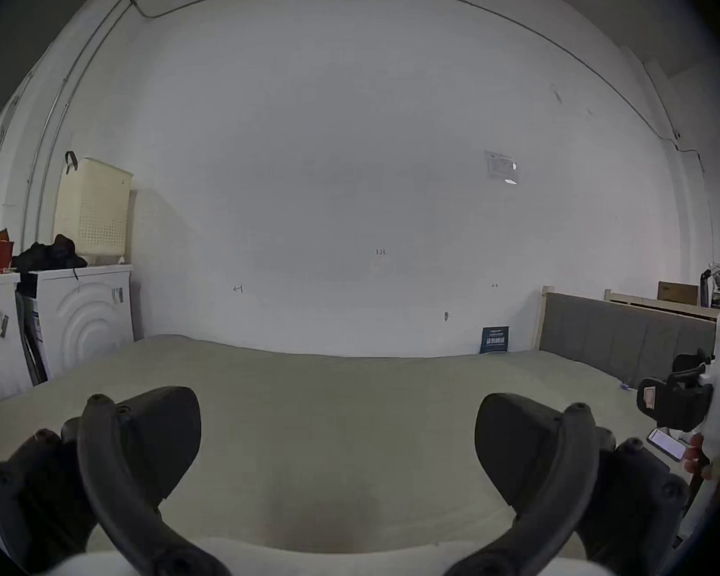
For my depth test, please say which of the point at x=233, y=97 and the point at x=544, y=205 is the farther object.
point at x=544, y=205
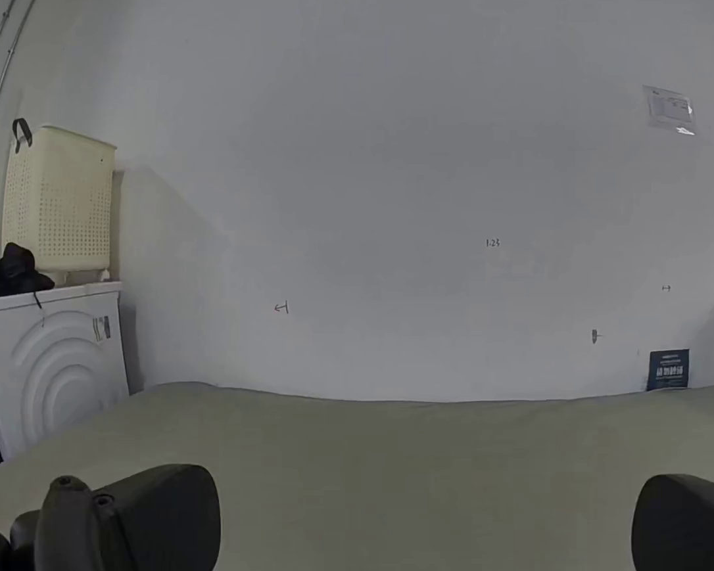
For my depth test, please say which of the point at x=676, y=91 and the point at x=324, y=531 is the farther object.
point at x=676, y=91
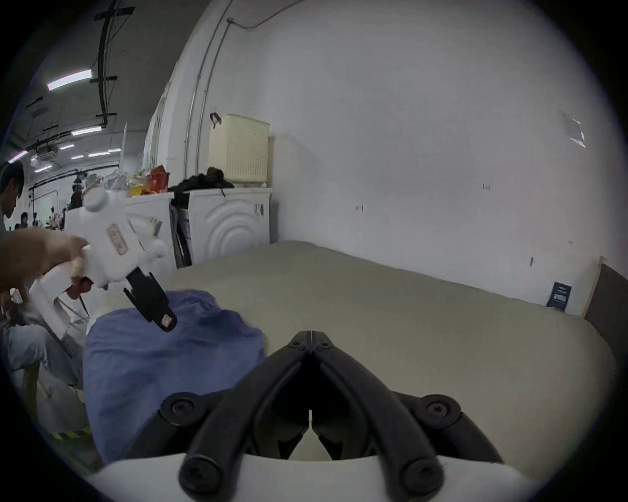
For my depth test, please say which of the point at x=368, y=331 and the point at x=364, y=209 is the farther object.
point at x=364, y=209
